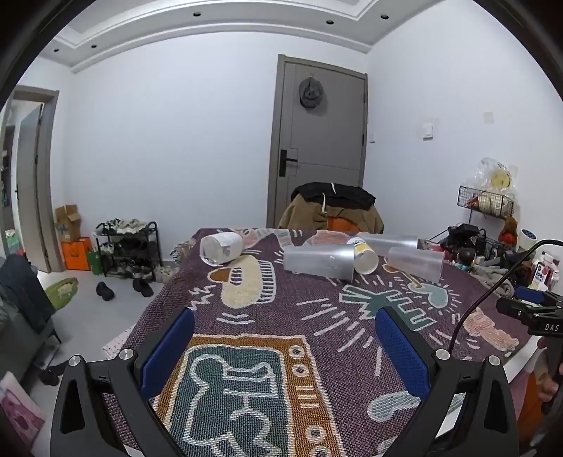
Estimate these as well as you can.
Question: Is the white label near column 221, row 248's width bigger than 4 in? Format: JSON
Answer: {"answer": false}

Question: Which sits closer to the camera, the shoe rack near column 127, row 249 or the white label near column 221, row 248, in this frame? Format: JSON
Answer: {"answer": "white label"}

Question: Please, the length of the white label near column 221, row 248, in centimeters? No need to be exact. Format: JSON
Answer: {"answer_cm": 11}

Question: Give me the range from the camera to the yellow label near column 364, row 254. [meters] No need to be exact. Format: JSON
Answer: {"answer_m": 0.47}

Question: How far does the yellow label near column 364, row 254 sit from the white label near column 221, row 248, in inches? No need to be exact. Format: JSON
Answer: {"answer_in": 13}

